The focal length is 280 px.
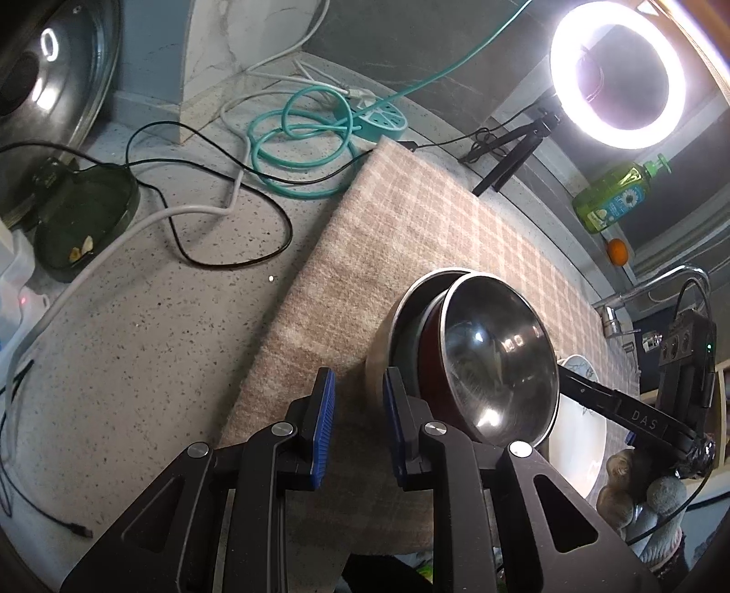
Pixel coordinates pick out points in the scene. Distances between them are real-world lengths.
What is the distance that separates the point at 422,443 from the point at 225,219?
24.6 cm

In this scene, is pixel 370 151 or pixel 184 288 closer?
pixel 184 288

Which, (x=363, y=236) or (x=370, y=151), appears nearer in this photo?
(x=363, y=236)

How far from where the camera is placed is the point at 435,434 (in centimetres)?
7.4

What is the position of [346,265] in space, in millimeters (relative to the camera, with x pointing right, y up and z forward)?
(-11, 30, 228)

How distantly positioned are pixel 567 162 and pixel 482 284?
605mm

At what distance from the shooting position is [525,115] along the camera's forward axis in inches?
16.74

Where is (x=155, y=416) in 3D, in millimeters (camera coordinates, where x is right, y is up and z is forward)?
(-150, -83, 153)

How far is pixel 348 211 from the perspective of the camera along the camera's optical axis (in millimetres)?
241

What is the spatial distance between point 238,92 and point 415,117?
302 mm

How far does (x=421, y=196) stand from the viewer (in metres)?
0.307

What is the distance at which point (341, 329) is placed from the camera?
0.209 meters

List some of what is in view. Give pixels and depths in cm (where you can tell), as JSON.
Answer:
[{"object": "green soap bottle", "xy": [612, 200]}, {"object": "speckled counter", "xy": [136, 342], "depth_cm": 16.5}, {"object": "ring light", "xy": [617, 77]}, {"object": "small steel bowl", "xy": [497, 360], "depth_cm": 16.6}, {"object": "teal power strip", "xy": [378, 121], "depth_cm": 35.1}]

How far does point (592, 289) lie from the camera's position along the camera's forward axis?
22.34 inches

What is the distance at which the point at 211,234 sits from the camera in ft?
0.728

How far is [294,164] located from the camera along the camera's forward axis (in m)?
0.279

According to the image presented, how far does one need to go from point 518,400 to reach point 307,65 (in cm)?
55.8

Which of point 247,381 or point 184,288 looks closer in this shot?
point 247,381
